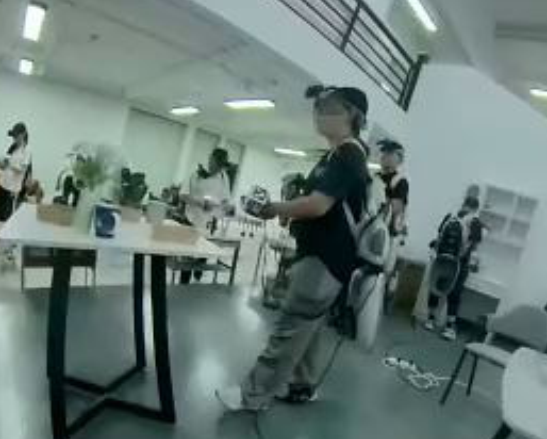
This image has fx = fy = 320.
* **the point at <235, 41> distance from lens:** 3.35 m
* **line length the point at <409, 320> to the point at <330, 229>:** 2.54 m
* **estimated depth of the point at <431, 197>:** 3.90 m
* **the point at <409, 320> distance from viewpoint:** 3.20 m
